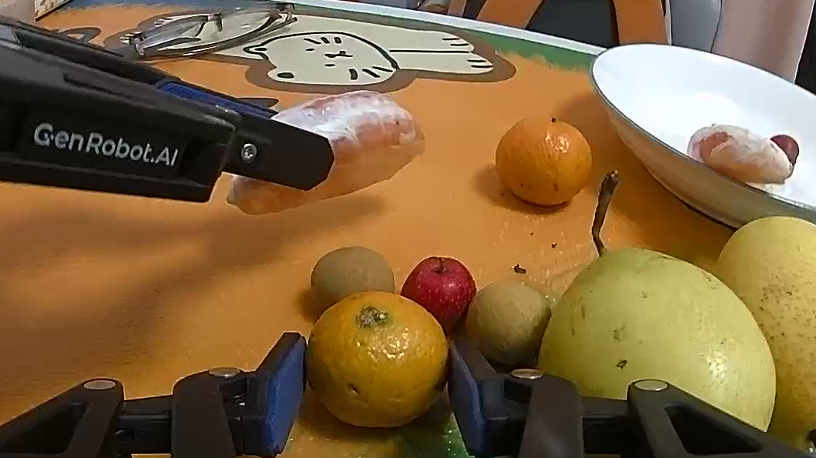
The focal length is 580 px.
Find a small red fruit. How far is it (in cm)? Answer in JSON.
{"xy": [438, 283], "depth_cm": 18.2}
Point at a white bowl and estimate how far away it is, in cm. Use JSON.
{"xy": [656, 91], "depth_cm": 33.5}
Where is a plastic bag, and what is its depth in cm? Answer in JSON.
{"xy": [374, 137], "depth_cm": 20.1}
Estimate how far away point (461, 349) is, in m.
0.129
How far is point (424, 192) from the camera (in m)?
0.264
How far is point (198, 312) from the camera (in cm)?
19.6
